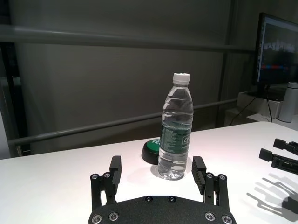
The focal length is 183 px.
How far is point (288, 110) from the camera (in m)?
0.98
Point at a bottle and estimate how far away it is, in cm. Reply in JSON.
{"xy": [176, 127], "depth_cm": 35.7}
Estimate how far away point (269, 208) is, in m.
0.33
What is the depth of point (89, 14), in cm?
79.6
